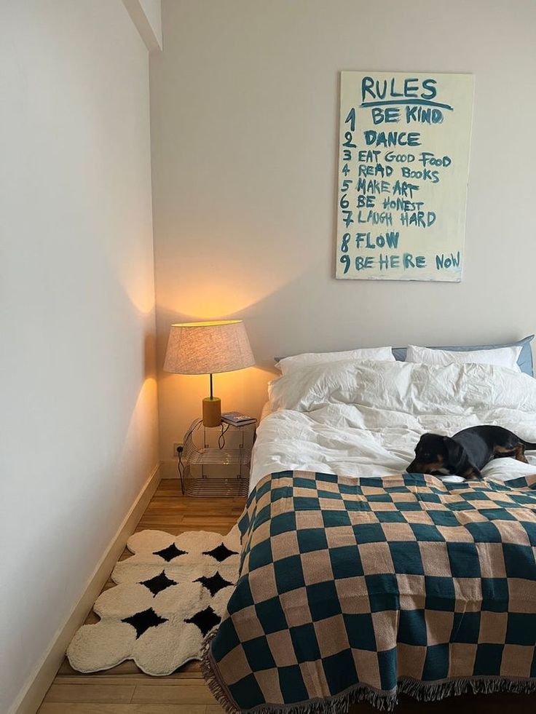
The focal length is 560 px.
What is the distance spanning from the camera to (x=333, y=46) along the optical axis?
10.2ft

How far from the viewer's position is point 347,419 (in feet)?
8.32

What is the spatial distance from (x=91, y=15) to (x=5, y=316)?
1351mm

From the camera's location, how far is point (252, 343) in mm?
3332

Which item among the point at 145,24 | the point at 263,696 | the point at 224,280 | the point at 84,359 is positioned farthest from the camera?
the point at 224,280

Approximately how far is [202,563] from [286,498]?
905mm

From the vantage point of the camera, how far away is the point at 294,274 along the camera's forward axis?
328 cm

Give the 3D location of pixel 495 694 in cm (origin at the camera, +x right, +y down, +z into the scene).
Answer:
(64, 95, 156)

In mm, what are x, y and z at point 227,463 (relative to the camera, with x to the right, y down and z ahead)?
(-230, 605, 3176)

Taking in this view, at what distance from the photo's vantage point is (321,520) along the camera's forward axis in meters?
1.51

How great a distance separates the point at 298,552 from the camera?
1.42m

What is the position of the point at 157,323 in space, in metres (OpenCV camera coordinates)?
(-0.66, -0.20, 3.32)

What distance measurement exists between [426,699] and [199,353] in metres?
1.93

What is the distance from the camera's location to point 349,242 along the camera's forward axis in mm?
3232

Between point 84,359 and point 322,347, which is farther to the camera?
point 322,347

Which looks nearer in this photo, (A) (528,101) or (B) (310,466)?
(B) (310,466)

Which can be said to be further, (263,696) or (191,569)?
(191,569)

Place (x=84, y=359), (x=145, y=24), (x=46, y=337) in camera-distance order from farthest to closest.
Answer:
1. (x=145, y=24)
2. (x=84, y=359)
3. (x=46, y=337)

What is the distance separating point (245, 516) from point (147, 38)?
2.48 metres

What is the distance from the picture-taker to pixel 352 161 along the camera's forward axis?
10.4ft

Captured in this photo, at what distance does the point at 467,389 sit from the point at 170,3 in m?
2.60

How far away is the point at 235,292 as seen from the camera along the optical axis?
329cm

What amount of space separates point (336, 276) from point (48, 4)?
1.99 metres
